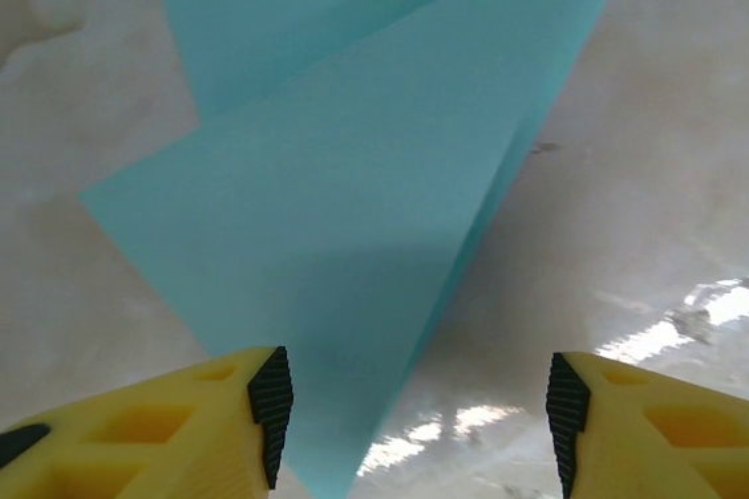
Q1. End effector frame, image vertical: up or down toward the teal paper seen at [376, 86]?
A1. up

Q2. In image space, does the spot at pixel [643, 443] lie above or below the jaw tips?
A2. below

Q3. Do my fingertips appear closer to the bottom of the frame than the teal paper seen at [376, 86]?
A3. yes

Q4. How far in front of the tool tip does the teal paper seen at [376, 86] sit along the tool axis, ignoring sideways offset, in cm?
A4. 4.6

